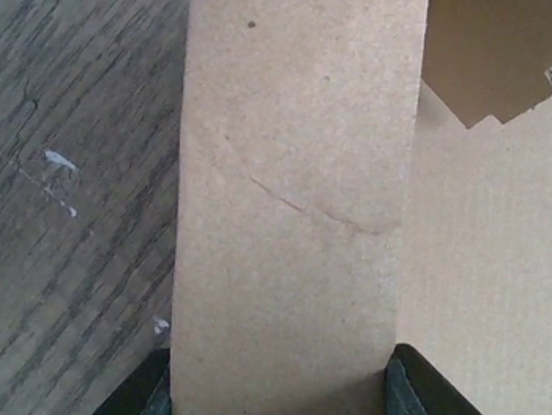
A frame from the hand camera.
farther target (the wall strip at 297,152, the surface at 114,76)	surface at 114,76
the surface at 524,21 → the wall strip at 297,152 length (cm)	6.1
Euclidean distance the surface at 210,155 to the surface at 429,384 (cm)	4.0
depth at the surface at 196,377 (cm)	8.0
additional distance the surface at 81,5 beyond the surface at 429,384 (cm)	12.2
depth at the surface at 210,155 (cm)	7.8
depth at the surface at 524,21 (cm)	11.1
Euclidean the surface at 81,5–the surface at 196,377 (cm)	16.0
